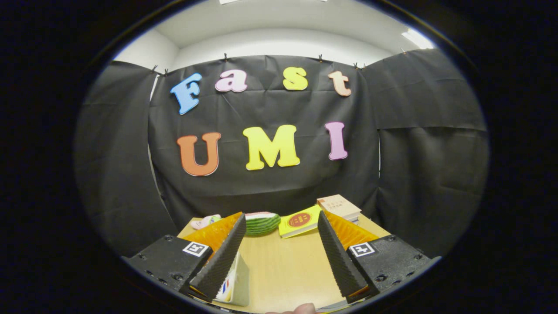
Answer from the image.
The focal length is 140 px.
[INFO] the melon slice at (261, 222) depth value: 56.1 centimeters
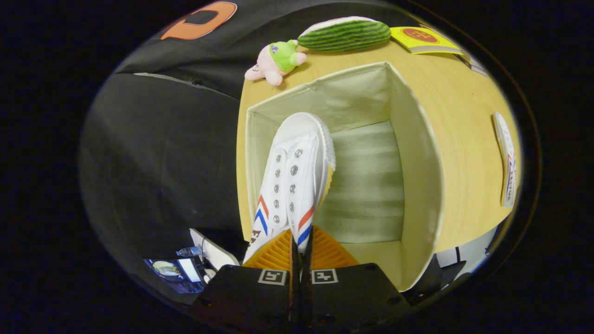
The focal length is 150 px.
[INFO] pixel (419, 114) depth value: 9.5 centimeters
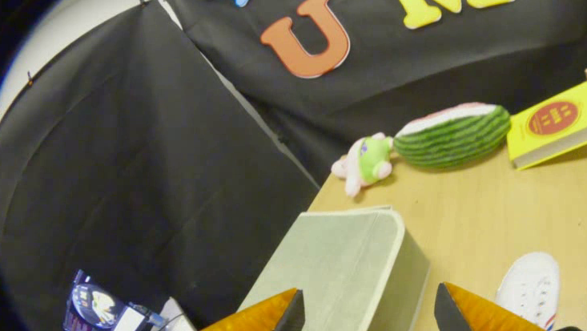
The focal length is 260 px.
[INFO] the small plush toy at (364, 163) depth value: 64.1 centimeters
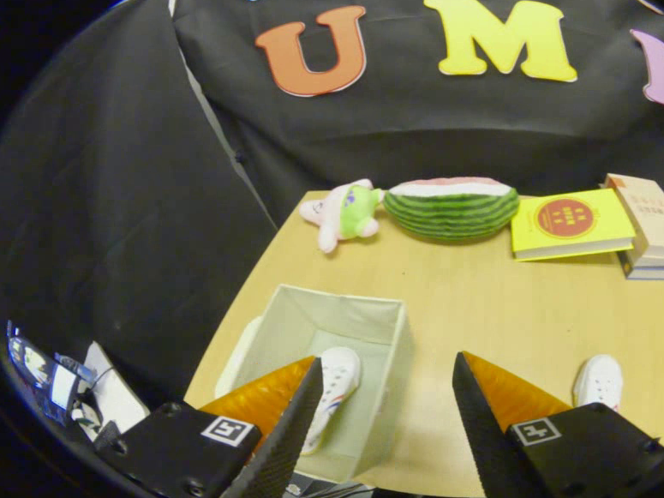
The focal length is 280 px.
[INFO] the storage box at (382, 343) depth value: 43.4 centimeters
